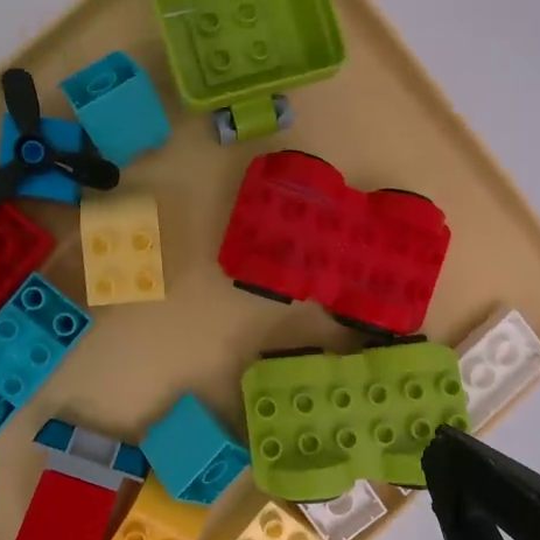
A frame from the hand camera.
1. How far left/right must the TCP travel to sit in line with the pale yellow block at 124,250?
About 33 millimeters to the left, I think.
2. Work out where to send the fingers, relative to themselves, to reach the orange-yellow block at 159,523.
Shift 19 millimeters to the left, 103 millimeters down and 58 millimeters forward.
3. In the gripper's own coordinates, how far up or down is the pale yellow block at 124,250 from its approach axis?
You need 3 millimeters up.
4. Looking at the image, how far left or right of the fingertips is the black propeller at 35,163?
It comes to 66 millimeters to the left.
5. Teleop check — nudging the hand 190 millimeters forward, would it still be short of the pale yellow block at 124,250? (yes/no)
no
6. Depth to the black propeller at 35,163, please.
Depth: 178 millimeters.
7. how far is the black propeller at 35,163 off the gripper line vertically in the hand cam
37 millimeters up in the wrist view.
